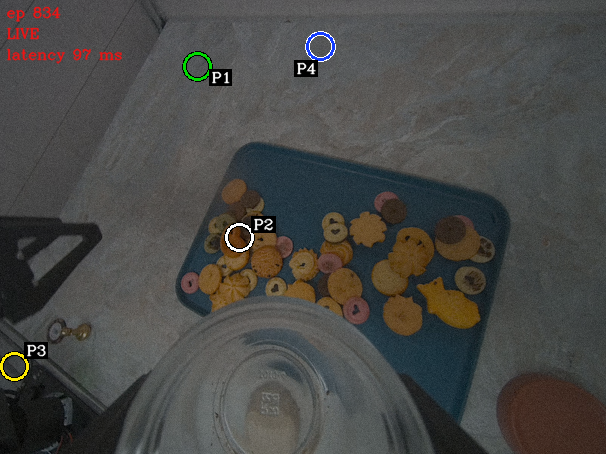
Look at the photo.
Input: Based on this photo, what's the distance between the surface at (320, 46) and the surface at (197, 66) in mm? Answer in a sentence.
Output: From the surface at (320, 46) to the surface at (197, 66) it is 260 mm.
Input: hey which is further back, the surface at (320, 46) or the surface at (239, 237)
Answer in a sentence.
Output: Between the surface at (320, 46) and the surface at (239, 237), the one lying at greater depth is the surface at (320, 46).
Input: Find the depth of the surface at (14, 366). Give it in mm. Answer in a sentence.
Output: Relative to the camera, the surface at (14, 366) sits at a depth of 382 mm.
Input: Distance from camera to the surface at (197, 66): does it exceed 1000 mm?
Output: no
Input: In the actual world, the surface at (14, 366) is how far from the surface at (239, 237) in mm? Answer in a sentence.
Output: The estimated distance from the surface at (239, 237) to the surface at (14, 366) is 472 mm.
